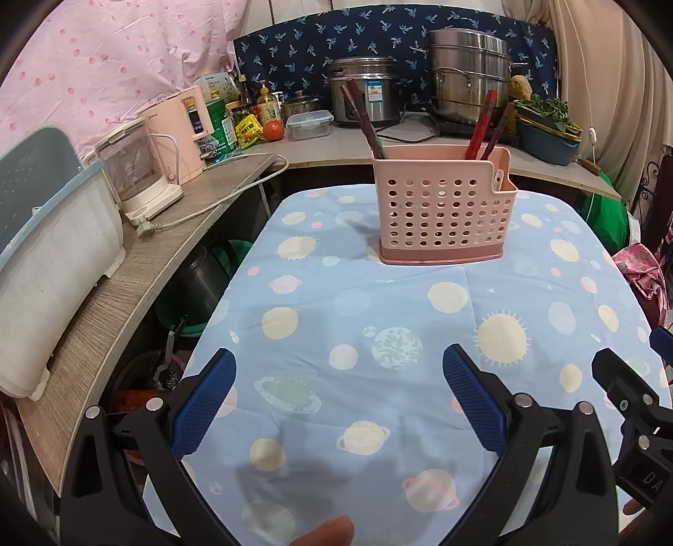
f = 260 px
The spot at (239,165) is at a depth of 0.57 m.
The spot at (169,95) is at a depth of 0.57 m.
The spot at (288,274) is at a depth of 0.36 m.
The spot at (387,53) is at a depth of 0.76 m.
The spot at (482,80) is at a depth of 0.49 m.
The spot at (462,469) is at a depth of 0.15 m.
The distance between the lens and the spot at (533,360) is 0.20 m.
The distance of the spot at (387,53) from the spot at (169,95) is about 0.85 m.
